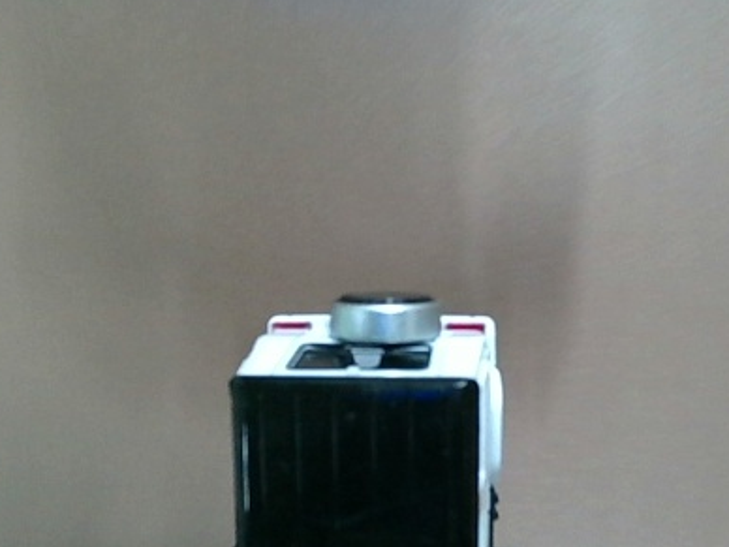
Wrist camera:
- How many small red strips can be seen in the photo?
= There are two small red strips.
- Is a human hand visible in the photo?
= No, there is no human hand in view.
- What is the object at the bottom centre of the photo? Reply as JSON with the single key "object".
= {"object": "toy vehicle"}
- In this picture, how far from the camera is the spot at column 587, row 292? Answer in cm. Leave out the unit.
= 19.9
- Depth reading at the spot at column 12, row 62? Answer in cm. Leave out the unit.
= 21.3
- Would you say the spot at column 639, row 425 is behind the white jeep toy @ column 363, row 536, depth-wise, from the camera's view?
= yes
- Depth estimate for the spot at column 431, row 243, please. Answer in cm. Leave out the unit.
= 20.4
